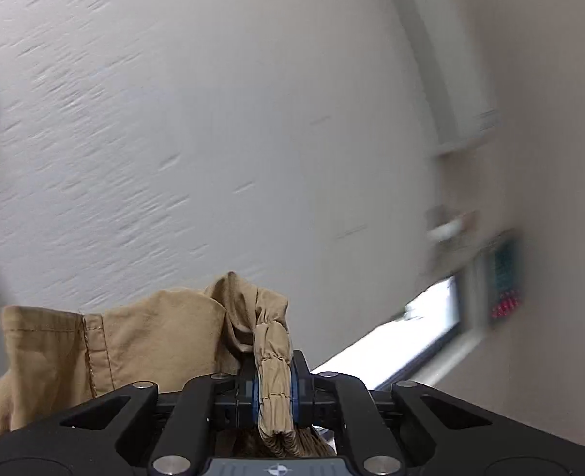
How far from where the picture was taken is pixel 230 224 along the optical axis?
1.069 meters

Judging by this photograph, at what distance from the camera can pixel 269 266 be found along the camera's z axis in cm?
115.5

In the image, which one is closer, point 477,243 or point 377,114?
point 377,114

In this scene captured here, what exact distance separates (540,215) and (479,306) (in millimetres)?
674

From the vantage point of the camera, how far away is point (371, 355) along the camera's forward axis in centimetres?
160.0

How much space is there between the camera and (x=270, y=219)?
3.743 feet

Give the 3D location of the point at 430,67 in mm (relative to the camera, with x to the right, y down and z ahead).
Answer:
(648, -813, 1464)

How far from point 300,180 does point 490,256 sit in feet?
4.506

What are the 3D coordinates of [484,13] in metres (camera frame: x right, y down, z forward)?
(0.986, -1.183, 1.391)

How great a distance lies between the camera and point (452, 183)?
1.642m

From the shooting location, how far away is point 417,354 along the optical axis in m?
1.799

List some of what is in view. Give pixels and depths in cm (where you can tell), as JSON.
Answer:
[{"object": "tan garment", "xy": [140, 340]}, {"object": "air conditioner", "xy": [440, 54], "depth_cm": 144.7}]

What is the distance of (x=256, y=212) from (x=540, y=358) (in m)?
2.425

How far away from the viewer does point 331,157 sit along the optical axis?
1.243m

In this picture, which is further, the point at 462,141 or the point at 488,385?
the point at 488,385

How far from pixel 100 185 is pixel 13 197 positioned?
0.835 ft

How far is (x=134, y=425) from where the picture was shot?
2.64 inches

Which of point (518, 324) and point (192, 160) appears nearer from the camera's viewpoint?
point (192, 160)
